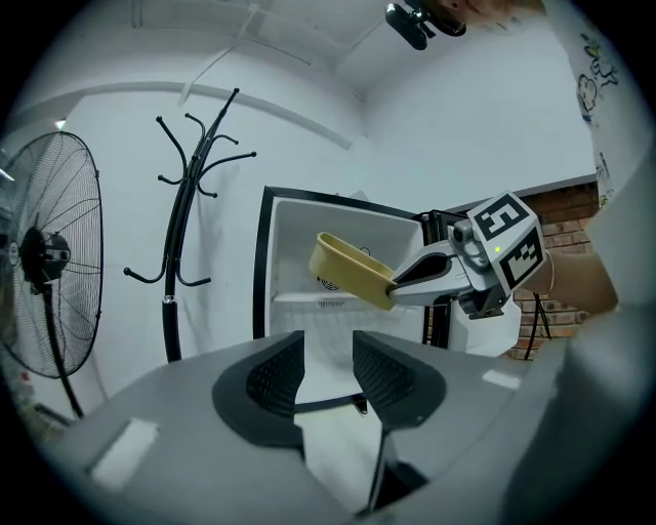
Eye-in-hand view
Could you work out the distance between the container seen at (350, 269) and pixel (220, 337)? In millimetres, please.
667 millimetres.
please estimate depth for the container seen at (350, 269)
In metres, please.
0.198 metres.
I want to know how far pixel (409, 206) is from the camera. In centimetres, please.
83.8 centimetres.
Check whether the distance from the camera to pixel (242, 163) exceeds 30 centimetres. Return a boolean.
True
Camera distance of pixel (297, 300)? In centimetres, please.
30.1 centimetres.
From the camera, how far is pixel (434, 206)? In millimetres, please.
714 millimetres.
